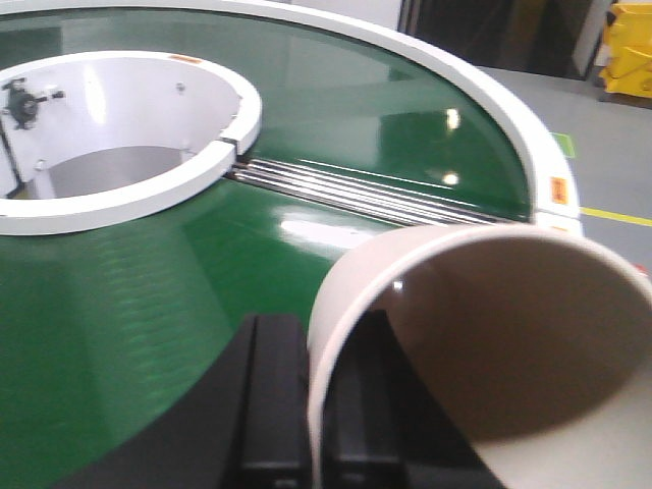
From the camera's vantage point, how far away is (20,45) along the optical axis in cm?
125.0

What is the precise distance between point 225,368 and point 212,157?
73.8 cm

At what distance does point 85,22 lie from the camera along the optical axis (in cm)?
141.6

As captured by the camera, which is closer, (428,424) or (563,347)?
(428,424)

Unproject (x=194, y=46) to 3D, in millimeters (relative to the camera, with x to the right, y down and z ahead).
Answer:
(-322, -463, 1325)

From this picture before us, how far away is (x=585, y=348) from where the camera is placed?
0.419 feet

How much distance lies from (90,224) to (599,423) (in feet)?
2.251

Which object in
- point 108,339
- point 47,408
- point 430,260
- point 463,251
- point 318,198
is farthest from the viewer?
point 318,198

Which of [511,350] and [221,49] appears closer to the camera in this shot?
[511,350]

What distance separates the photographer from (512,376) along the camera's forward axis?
150mm

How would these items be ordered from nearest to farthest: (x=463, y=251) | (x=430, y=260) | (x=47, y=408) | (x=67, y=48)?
(x=463, y=251), (x=430, y=260), (x=47, y=408), (x=67, y=48)

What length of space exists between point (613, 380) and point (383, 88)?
1.115m

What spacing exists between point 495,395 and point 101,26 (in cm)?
152.0

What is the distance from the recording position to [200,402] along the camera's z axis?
83 mm

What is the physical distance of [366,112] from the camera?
1066mm

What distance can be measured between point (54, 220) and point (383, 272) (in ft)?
2.234

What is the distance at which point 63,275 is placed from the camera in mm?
630

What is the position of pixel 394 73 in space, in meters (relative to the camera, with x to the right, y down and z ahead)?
(0.193, -0.369, 1.251)

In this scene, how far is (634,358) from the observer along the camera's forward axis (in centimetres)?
11.3

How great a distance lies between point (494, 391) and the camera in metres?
0.153

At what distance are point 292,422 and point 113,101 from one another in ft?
4.024

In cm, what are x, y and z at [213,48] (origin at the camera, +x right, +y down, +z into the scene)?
(-27.1, -45.6, 131.9)

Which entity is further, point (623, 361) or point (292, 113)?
point (292, 113)
